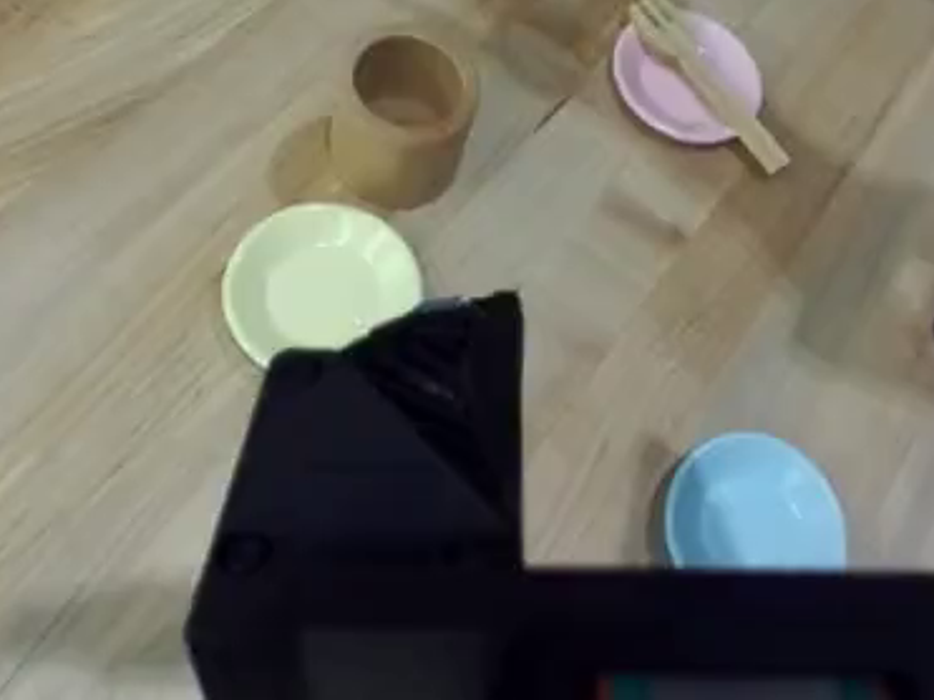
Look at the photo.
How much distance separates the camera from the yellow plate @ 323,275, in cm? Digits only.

38.5

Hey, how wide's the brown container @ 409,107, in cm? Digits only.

5.2

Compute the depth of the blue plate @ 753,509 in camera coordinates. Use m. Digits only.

0.384

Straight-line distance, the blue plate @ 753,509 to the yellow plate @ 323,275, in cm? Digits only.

20.5

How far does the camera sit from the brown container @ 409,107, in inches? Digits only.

16.2

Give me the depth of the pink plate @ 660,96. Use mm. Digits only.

461

